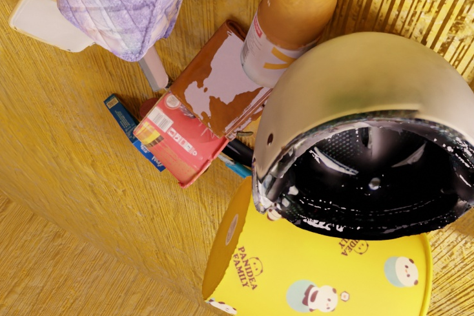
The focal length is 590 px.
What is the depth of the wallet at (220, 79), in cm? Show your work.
Edges: (245, 33), (182, 103)
Physical size ≈ 11.4 cm
Size in pixels = √((245 − 182)² + (103 − 33)²) = 94 px
Depth = focal length × physical size / size in pixels = 590 × 11.4 / 94 = 71.6 cm
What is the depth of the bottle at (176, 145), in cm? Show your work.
Edges: (149, 110), (205, 169)
Physical size ≈ 13.8 cm
Size in pixels = √((205 − 149)² + (169 − 110)²) = 81 px
Depth = focal length × physical size / size in pixels = 590 × 13.8 / 81 = 100.5 cm
